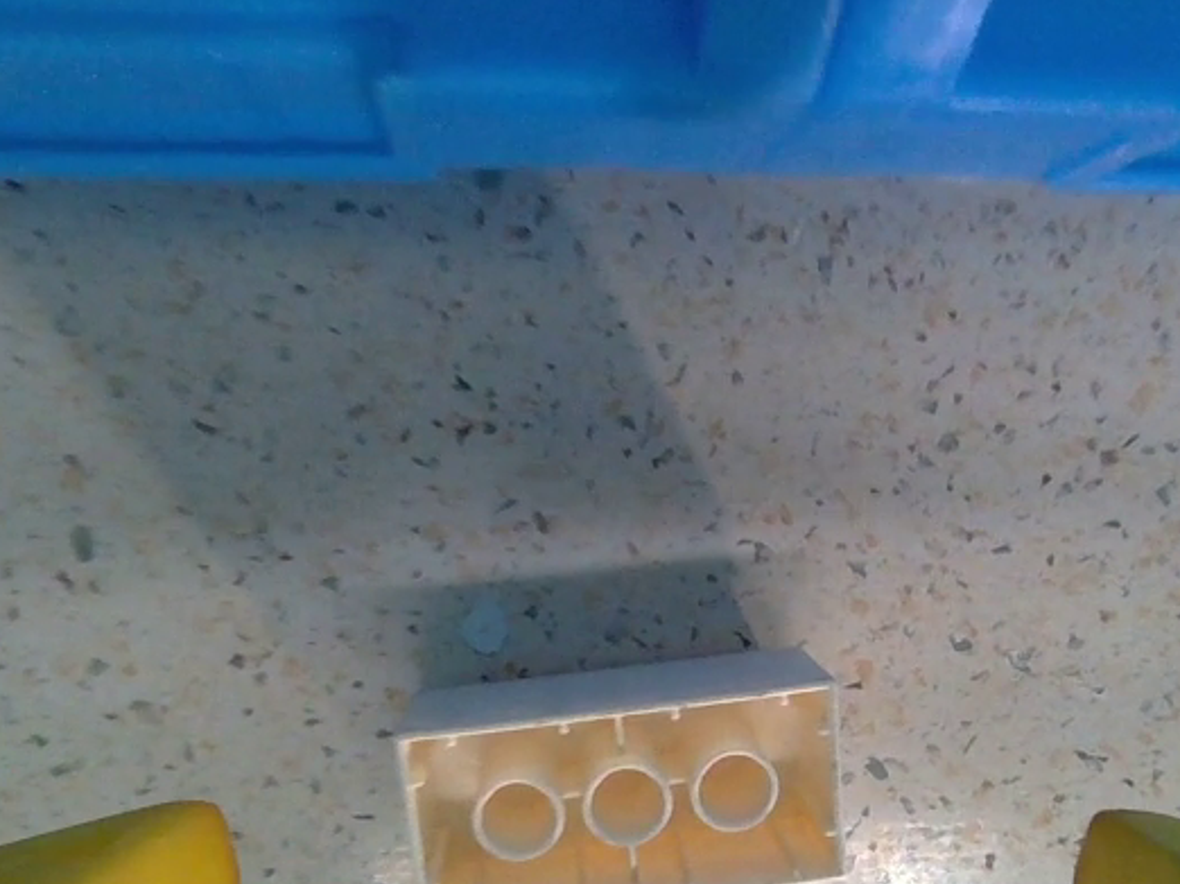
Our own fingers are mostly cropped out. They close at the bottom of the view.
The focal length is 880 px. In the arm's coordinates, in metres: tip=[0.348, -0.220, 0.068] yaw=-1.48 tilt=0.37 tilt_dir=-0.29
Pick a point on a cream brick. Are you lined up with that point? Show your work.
Cream brick: pixel (622, 790)
Spot straight below the gripper: (618, 734)
Error right in the image: about 0.001 m
Error up in the image: about -0.008 m
Image right, in the arm's axes = (cos(yaw), sin(yaw)) = (cos(-1.48), sin(-1.48)) = (0.091, -0.996)
Image up, in the arm's axes = (-sin(yaw), cos(yaw)) = (0.996, 0.091)
Move = error right * image right + error up * image up = 0.001 * (0.091, -0.996) + (-0.008) * (0.996, 0.091) = (-0.008, -0.002) m
Goal = tip + move = (0.348, -0.220) + (-0.008, -0.002) = (0.340, -0.222) m
Length of the move = sqrt((-0.008)^2 + (-0.002)^2) = 0.008 m
Lined up (within 0.02 m)? 0.008 < 0.02, so yes
